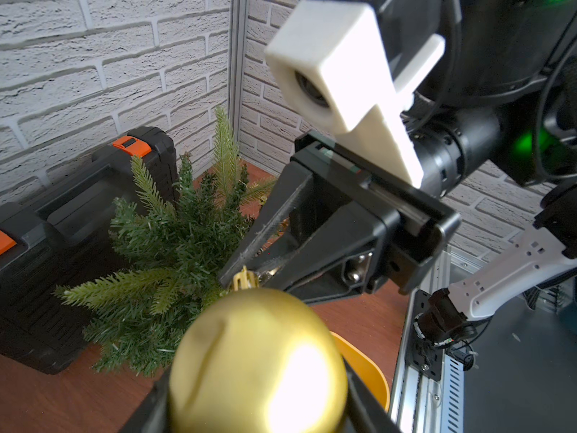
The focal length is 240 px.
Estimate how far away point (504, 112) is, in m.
0.158
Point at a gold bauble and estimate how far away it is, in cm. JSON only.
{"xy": [259, 377], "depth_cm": 6.5}
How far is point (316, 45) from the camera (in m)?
0.076
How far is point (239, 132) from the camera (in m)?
0.934
